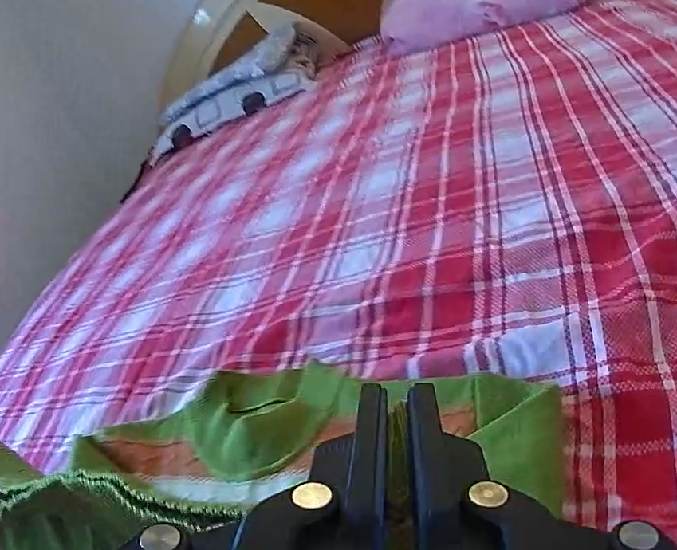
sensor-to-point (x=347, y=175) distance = 66.1 centimetres
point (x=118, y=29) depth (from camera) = 168.0 centimetres
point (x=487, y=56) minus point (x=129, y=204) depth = -39.4 centimetres
